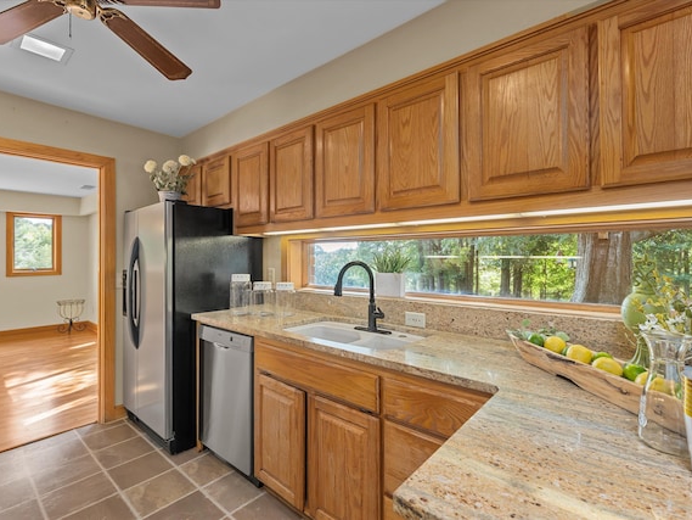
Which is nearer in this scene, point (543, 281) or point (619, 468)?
point (619, 468)

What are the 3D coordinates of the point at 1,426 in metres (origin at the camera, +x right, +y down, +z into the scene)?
(-2.76, 1.33, 2.62)

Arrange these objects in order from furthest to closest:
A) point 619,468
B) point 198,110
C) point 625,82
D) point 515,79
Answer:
point 198,110 → point 515,79 → point 625,82 → point 619,468

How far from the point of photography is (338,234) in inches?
92.9

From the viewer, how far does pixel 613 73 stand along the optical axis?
1114mm

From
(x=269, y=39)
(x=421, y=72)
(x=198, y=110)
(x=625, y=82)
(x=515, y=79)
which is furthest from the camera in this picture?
(x=198, y=110)

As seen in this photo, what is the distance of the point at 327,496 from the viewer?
1.51 m

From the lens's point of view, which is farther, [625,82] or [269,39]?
[269,39]

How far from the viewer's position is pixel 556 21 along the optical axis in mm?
1238

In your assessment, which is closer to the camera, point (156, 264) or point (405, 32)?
point (405, 32)

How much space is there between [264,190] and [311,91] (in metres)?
0.73

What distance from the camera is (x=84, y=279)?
6.32 m

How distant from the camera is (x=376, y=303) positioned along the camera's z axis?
2027 mm

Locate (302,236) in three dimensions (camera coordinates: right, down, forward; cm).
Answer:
(-34, -18, 256)

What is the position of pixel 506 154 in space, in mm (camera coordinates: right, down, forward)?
(648, -427, 1336)

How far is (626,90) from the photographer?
1.09m

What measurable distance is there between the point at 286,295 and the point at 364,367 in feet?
4.08

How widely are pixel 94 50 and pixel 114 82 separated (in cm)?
38

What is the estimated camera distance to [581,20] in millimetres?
1187

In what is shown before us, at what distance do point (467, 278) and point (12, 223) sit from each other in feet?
24.3

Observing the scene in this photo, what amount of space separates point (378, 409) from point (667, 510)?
3.01 feet

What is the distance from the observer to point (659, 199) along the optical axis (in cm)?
106

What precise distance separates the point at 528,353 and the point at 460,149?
2.91ft
